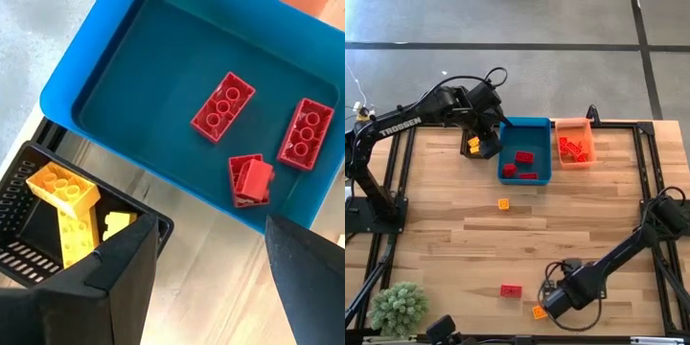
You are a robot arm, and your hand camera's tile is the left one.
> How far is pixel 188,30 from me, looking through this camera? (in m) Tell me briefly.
The camera is separated from pixel 188,30 by 0.34 m.
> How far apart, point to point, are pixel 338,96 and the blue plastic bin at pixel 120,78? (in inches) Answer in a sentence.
Between pixel 338,96 and the blue plastic bin at pixel 120,78, the distance is 9 in.
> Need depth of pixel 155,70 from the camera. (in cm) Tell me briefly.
Looking through the camera, pixel 155,70 is about 34 cm away.
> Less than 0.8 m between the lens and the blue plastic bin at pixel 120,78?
Yes.
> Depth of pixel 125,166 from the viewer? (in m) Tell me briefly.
From the lens, pixel 125,166 is about 0.33 m away.
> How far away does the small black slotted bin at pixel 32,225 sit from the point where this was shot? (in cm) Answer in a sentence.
In this image, the depth of the small black slotted bin at pixel 32,225 is roughly 33 cm.
